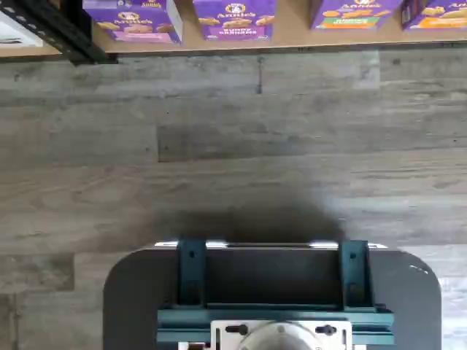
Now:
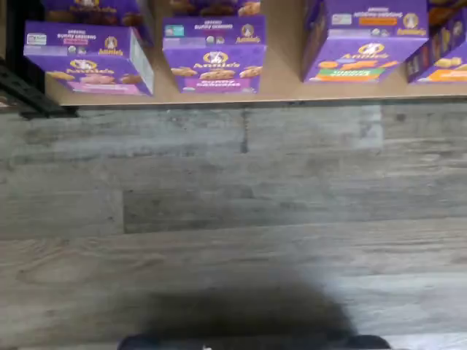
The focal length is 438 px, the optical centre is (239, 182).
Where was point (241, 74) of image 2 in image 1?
[257, 22]
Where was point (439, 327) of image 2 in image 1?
[421, 240]
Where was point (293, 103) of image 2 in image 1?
[301, 49]
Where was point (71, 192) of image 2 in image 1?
[114, 128]
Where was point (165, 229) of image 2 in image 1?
[192, 158]
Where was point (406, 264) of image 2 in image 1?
[395, 188]
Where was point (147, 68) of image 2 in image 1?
[178, 19]
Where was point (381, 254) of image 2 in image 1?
[374, 179]
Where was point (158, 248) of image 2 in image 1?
[187, 174]
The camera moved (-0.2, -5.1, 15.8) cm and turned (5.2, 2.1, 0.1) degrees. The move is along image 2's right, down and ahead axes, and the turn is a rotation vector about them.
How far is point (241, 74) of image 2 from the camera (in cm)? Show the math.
Same point in image 1: (257, 22)
Lens distortion: small
With the camera's turn undone = (257, 22) rotated by (-5.2, -2.1, -0.1) degrees = (240, 66)
Disparity in y = 66 − 74 = -8 px, too small to triangulate
Depth ≈ 68.0 cm
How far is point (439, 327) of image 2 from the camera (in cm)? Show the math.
Same point in image 1: (421, 240)
Lens distortion: small
With the camera's turn undone = (421, 240) rotated by (-5.2, -2.1, -0.1) degrees = (405, 280)
Disparity in y = 280 − 327 = -47 px
Pixels from centre = 280 − 182 = 98 px
Depth = (focal length × move down − pixels from centre × move ahead) / disparity = (438 × (-5.1) − 98 × 15.8) / (-47) = (-2233.8 − 1548.4) / (-47) = -3782.2 / (-47) = 80.5 cm
